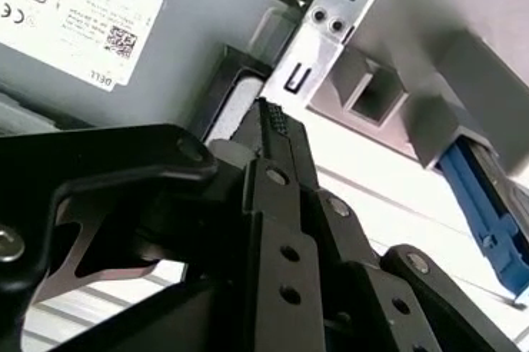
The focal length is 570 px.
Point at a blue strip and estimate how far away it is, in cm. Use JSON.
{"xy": [493, 228], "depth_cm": 29.0}
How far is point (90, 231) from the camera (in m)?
0.101
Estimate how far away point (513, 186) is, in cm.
32.1
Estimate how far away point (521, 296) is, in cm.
25.4
